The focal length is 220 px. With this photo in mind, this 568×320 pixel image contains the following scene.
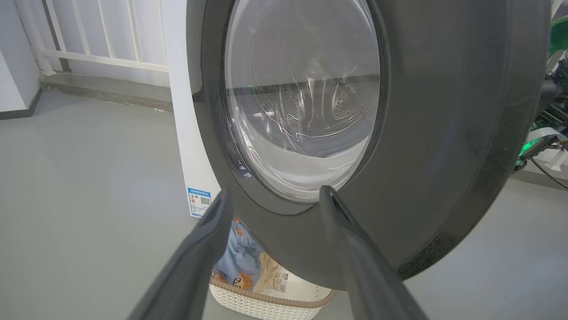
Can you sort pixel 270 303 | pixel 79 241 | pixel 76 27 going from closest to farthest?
1. pixel 270 303
2. pixel 79 241
3. pixel 76 27

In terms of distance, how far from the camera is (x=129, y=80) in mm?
1322

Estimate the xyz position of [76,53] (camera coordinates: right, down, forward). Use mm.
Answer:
(-1152, -564, 1155)

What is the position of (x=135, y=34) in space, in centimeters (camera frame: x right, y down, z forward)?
(-75.8, -61.9, 109.0)

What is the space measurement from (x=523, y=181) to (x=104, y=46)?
2.35 meters

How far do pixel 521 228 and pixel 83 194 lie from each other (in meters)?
1.56

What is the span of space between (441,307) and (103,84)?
1813 mm

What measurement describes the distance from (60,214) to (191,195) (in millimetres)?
400

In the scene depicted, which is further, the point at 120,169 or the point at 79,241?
the point at 120,169

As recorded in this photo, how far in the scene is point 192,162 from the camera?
0.53m

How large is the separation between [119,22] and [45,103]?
652mm

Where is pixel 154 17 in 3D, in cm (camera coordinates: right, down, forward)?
(-62.8, -67.2, 104.0)

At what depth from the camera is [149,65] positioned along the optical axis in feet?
3.74

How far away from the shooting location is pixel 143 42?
111.4cm

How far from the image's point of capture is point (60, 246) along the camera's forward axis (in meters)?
0.52

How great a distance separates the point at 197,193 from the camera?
582 mm

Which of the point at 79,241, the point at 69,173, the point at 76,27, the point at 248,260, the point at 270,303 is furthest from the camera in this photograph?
the point at 76,27

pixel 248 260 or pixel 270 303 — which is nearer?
pixel 270 303

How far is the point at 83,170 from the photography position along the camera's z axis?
769mm

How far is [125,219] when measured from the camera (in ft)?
2.04

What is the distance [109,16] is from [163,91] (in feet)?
1.42

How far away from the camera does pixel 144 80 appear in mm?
1300
